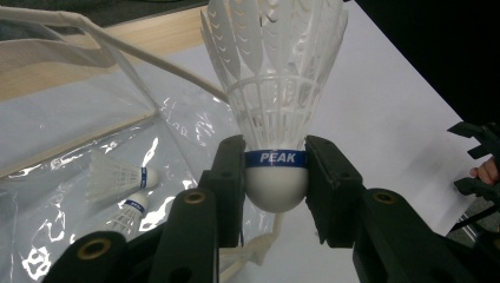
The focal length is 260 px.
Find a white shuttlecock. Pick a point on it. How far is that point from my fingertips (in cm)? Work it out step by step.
Where the fingertips would meet: pixel (273, 156), depth ≈ 11.2 cm
White shuttlecock: pixel (114, 177), depth ≈ 29.4 cm
Forward = object depth - fingertip depth = 29.4 - 11.2 = 18.2 cm
Right of the fingertips ≈ -16.6 cm
Down from the fingertips ≈ 3.6 cm
Total distance = sqrt(forward^2 + right^2 + down^2) = sqrt(18.2^2 + (-16.6)^2 + 3.6^2) = 24.9 cm
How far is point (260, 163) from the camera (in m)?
0.091
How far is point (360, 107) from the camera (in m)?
0.487
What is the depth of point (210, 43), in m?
0.095
